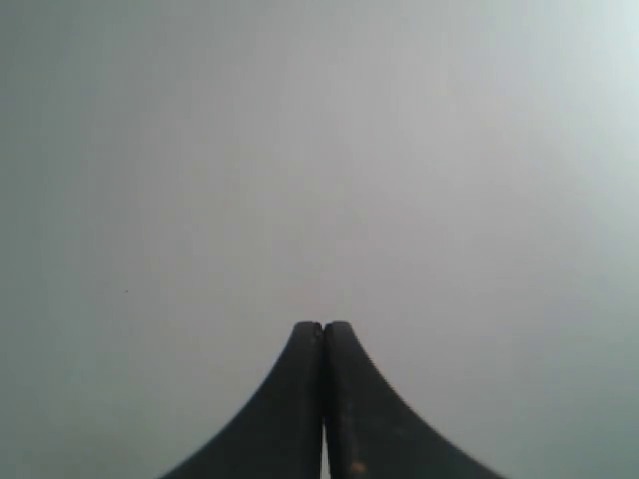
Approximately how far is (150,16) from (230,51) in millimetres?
88

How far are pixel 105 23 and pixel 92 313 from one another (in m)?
0.289

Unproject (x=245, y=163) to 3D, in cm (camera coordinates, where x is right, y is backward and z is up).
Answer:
(-7.4, -48.9, 7.6)

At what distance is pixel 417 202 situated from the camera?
1.594 feet

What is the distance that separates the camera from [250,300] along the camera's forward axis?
488mm

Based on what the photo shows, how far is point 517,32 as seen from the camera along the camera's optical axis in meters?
0.484

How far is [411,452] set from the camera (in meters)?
0.067

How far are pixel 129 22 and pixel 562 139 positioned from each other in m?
0.444

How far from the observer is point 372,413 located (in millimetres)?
78

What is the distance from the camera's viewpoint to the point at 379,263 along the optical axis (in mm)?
486

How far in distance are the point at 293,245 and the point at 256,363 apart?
120 millimetres

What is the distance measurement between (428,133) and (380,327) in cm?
19.7

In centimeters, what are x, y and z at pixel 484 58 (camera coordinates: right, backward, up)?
(16.3, -48.5, 17.9)

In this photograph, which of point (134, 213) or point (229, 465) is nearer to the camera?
point (229, 465)

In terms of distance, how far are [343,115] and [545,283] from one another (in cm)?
25.6

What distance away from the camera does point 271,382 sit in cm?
8.8

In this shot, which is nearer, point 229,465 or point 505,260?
point 229,465

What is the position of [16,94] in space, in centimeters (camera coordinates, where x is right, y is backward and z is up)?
(-30.3, -49.2, 14.5)

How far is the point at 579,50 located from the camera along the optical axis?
483 millimetres

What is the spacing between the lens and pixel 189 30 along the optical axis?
0.489m
